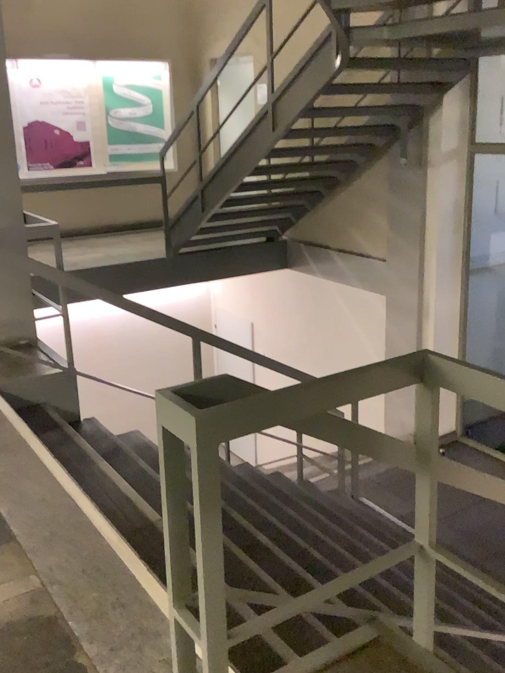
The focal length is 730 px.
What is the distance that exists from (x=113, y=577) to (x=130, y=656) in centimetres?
40

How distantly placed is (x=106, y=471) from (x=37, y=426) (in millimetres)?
547

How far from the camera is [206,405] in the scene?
68.6 inches

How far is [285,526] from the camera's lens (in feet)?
13.0

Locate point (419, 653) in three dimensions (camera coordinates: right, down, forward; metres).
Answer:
(0.46, 0.88, 2.07)

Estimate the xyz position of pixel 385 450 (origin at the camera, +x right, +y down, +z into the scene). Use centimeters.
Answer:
(38, 32, 208)

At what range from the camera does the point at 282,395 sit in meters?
1.74

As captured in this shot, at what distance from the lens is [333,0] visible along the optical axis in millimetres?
4574

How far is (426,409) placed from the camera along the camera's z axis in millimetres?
1957

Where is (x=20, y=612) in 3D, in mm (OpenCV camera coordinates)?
(-731, 868, 2366)

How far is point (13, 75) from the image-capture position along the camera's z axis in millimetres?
4608

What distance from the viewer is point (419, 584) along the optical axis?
1990 millimetres

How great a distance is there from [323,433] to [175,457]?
1.19 feet

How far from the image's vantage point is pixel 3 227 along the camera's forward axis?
185 inches

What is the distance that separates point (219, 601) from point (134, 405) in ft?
9.80

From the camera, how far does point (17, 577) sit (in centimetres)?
254
